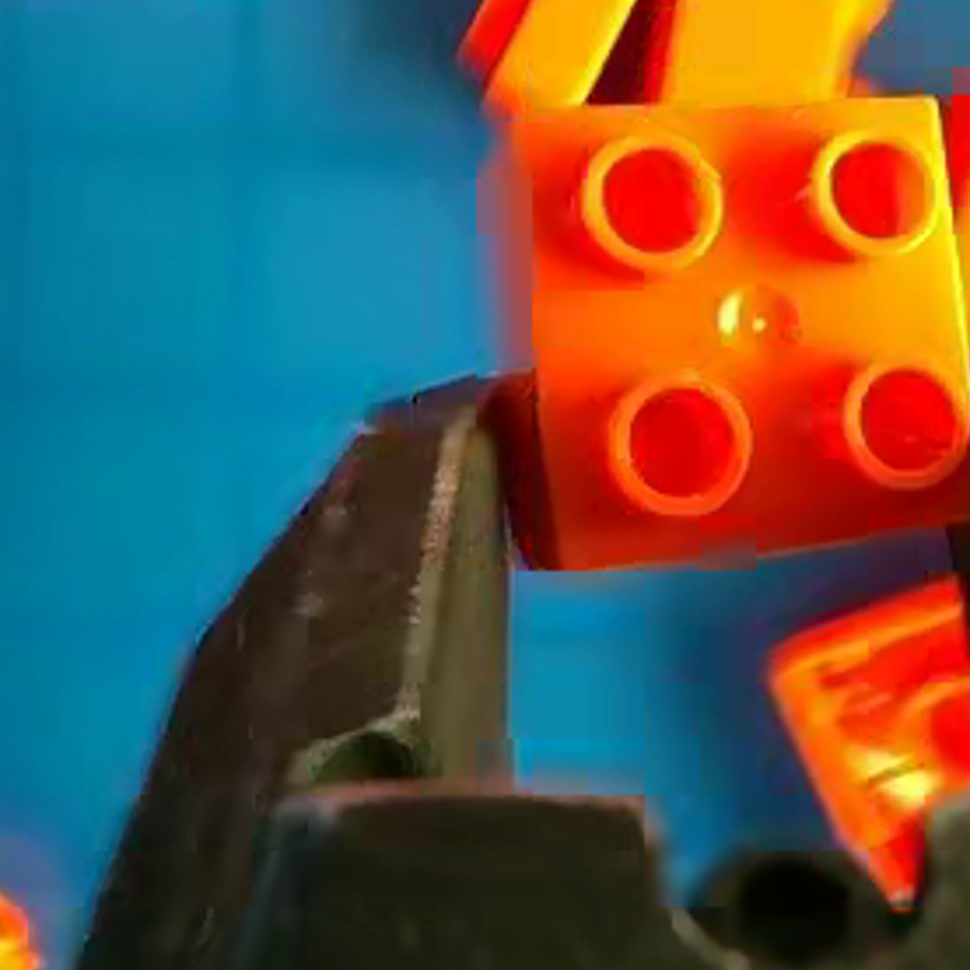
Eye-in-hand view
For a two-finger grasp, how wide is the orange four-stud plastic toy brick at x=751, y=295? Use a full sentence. A gripper closing on the orange four-stud plastic toy brick at x=751, y=295 needs an opening of about 3.1 cm.
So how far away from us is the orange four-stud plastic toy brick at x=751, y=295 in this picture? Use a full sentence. The estimated depth of the orange four-stud plastic toy brick at x=751, y=295 from the camera is 10.0 cm.
